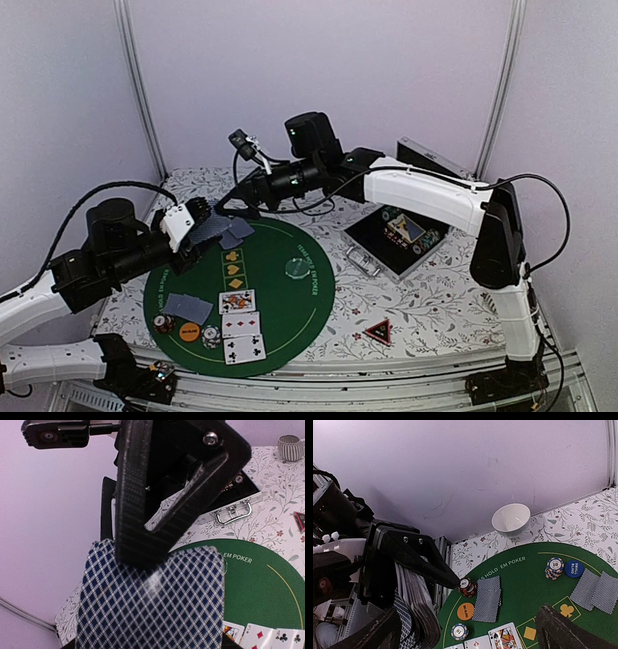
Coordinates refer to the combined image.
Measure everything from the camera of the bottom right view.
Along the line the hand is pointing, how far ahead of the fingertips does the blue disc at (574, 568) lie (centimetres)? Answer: 19.0cm
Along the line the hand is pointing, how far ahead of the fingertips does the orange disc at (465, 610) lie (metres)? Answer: 0.196m
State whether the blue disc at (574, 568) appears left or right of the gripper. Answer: right
